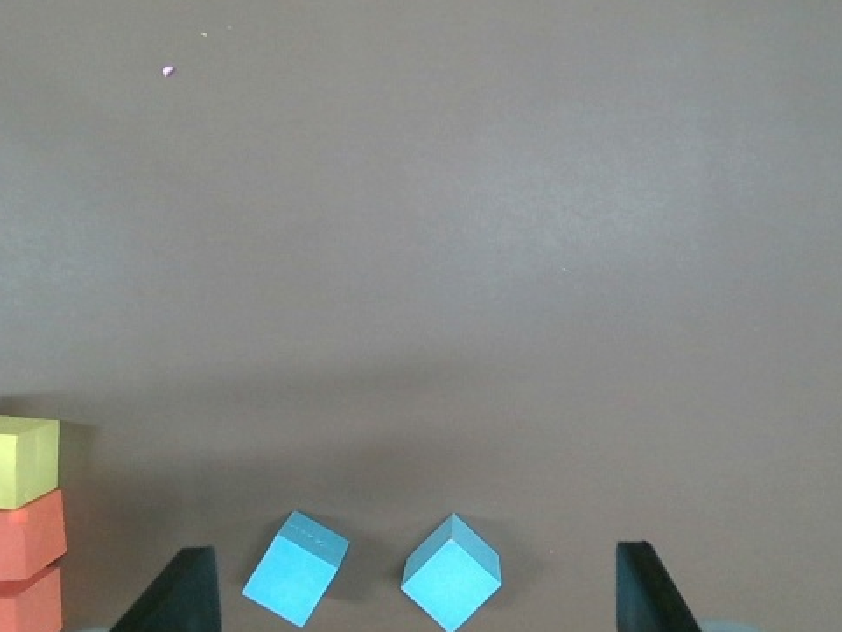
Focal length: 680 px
The width across the light blue cube at pixel <298, 566> works out to 58 mm.
From the lens, the light blue cube at pixel <298, 566> is about 561 mm away.
The yellow cube at pixel <2, 459> has a depth from the camera of 553 mm.
